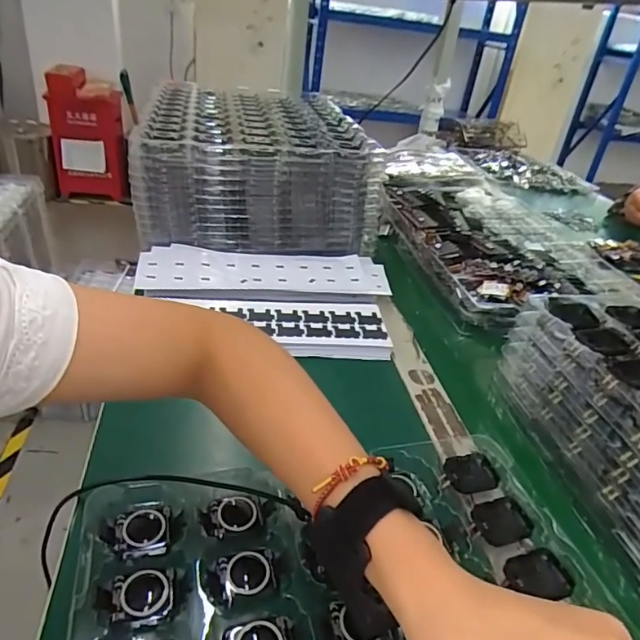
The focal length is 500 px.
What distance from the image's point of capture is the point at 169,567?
1.075 feet

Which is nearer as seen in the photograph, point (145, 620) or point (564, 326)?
point (145, 620)

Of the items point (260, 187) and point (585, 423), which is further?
point (260, 187)

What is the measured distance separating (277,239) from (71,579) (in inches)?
19.68

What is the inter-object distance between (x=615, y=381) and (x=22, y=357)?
1.355 ft

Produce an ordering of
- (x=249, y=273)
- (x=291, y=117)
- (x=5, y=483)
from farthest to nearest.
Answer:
(x=5, y=483) > (x=291, y=117) > (x=249, y=273)

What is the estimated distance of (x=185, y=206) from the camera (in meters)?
0.68

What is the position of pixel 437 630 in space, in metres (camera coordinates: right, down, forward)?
(0.049, 0.128, 0.207)

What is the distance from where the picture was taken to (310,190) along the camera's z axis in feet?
2.25

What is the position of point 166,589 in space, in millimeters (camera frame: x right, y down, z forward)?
(-97, 171, 319)

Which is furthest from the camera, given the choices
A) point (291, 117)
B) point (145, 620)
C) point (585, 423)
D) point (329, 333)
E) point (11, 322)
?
point (291, 117)

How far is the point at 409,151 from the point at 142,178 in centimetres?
87.0

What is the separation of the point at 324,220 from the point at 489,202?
50.7cm

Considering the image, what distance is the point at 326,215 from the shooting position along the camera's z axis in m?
0.72

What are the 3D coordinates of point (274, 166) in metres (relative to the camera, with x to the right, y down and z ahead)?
(-0.060, -0.204, 0.667)

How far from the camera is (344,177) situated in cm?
68.9

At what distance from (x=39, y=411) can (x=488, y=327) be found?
1300mm

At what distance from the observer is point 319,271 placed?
0.69 m

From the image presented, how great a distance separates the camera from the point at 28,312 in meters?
0.24

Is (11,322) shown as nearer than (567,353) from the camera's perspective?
Yes

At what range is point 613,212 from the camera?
3.764 feet

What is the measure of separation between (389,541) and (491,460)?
0.23 meters

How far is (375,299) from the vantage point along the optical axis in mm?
661
